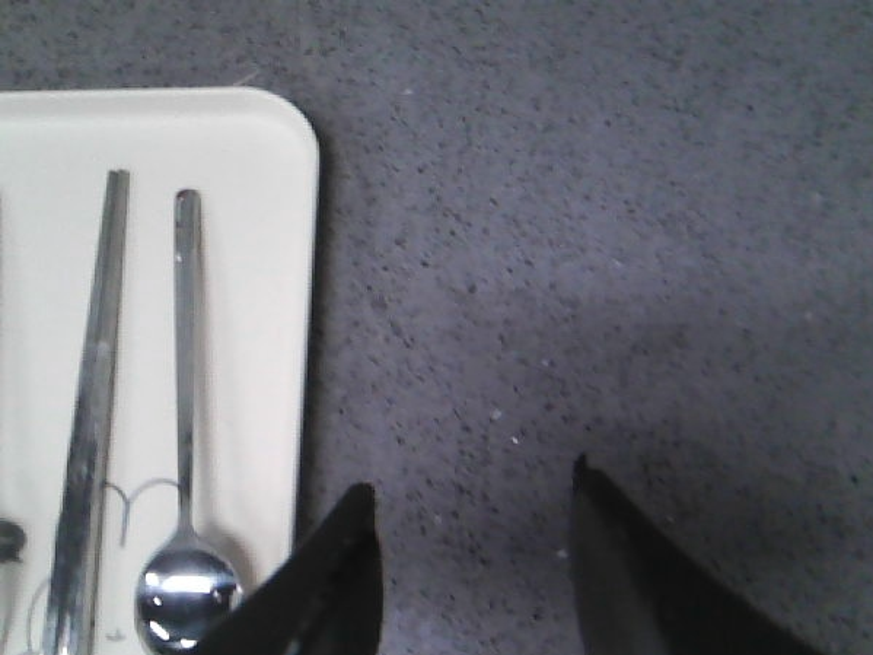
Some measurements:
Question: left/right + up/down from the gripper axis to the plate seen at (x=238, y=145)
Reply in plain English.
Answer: It's 9.7 centimeters left and 3.9 centimeters up.

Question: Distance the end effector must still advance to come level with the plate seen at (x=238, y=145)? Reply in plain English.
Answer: About 20.7 centimeters, forward only.

